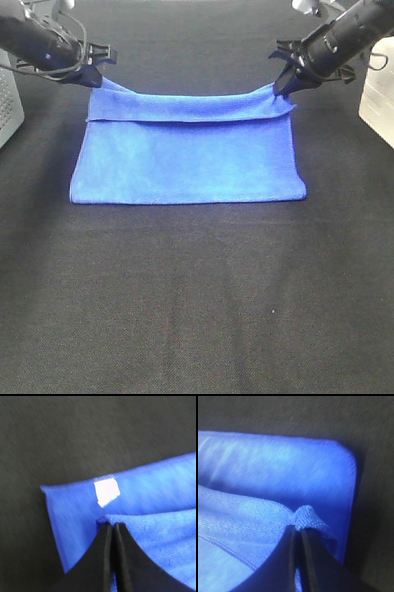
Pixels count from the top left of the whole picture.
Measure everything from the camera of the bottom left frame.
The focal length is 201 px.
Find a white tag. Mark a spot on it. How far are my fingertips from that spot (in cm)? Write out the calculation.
Where the fingertips would meet: at (110, 537), depth ≈ 12.1 cm
White tag: at (106, 491), depth ≈ 23.8 cm
Ahead = object depth - fingertip depth = 23.8 - 12.1 = 11.7 cm
Right of the fingertips ≈ -0.5 cm
Down from the fingertips ≈ -2.4 cm
Straight-line distance = √(ahead² + right² + down²) = √(11.7² + (-0.5)² + (-2.4)²) = 12.0 cm
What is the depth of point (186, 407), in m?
0.334
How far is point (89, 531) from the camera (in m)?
0.217
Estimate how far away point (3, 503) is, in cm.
21.2
